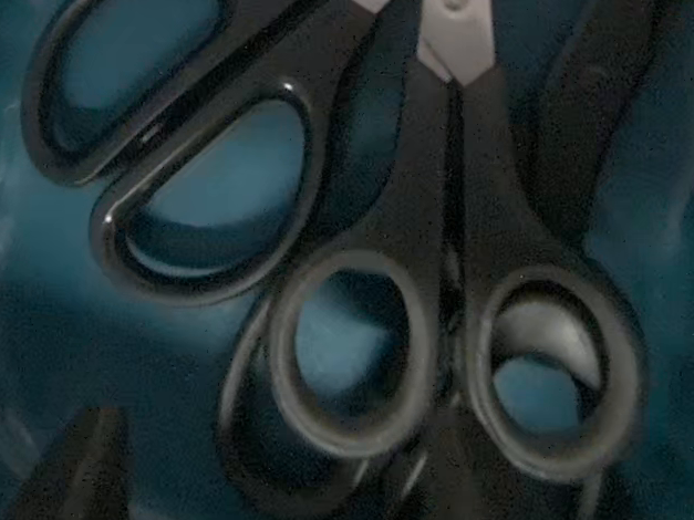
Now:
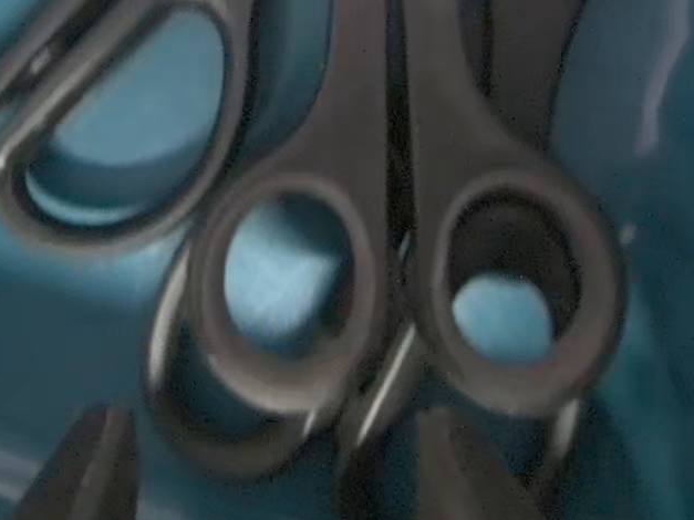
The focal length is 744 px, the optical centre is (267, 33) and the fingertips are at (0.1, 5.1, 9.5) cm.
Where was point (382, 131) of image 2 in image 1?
[439, 220]
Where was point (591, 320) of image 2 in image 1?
[616, 402]
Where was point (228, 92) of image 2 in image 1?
[307, 175]
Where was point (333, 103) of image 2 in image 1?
[398, 192]
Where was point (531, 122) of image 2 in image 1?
[568, 224]
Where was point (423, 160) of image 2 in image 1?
[473, 248]
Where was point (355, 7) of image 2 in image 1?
[421, 111]
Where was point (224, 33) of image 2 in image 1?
[307, 124]
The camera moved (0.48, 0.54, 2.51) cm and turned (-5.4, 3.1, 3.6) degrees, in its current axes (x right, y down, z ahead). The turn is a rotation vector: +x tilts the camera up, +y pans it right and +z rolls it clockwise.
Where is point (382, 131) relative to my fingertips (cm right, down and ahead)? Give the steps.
Same point in image 1: (439, 220)
Lens distortion: small, but non-square pixels can throw off triangulation
Depth ≈ 11.6 cm
Right of the camera = (x - centre x) * depth / focal length = (382 - 267) * 11.6 / 744 = 1.8 cm
Down from the camera = (y - centre y) * depth / focal length = (131 - 33) * 11.6 / 744 = 1.5 cm
From the fingertips = (right, down, depth) - fingertips = (1.8, 1.5, 11.6) - (0.1, 5.1, 9.5) = (1.7, -3.6, 2.1) cm
Is that point where the fingertips would close? no
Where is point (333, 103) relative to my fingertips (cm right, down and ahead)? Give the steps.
Same point in image 1: (398, 192)
Lens distortion: small, but non-square pixels can throw off triangulation
Depth ≈ 11.7 cm
Right of the camera = (x - centre x) * depth / focal length = (333 - 267) * 11.7 / 744 = 1.0 cm
Down from the camera = (y - centre y) * depth / focal length = (103 - 33) * 11.7 / 744 = 1.1 cm
From the fingertips = (right, down, depth) - fingertips = (1.0, 1.1, 11.7) - (0.1, 5.1, 9.5) = (0.9, -4.0, 2.2) cm
Is that point where the fingertips would close? no
